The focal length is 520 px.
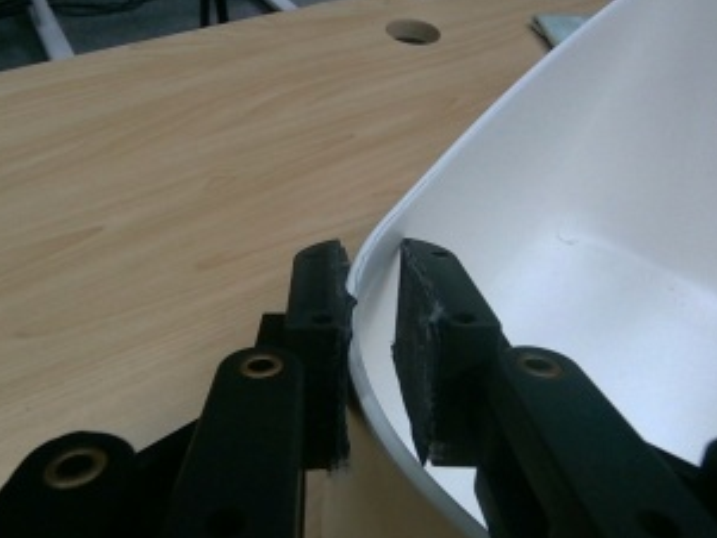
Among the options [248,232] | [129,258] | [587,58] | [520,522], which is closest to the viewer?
[520,522]

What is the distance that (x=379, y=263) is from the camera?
0.126 m

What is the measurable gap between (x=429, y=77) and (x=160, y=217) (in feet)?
0.819

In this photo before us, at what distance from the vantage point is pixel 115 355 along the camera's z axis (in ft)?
0.760

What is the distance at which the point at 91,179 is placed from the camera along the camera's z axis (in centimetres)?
30.5

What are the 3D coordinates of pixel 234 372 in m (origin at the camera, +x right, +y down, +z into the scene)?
(-0.017, 0.014, 0.069)

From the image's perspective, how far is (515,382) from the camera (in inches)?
2.70

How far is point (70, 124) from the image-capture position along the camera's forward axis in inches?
13.26

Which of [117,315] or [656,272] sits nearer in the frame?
[117,315]

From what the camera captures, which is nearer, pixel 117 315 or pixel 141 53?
pixel 117 315

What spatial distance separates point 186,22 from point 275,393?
6.255 ft

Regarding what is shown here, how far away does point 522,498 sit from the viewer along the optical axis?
2.56 inches

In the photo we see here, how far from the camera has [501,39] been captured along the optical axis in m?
0.480

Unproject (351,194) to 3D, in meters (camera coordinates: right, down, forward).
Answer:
(-0.005, -0.046, 0.321)

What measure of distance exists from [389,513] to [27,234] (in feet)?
0.895

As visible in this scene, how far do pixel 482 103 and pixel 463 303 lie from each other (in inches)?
14.06

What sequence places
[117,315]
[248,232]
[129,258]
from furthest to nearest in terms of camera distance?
[248,232] > [129,258] > [117,315]

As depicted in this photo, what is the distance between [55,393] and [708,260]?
0.318 metres

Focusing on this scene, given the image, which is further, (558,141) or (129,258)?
(129,258)

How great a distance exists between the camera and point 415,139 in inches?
14.40

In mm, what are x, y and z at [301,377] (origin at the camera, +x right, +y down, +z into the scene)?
(-8, 15, 69)

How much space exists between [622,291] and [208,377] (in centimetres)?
20.9

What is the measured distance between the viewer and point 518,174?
0.207 m
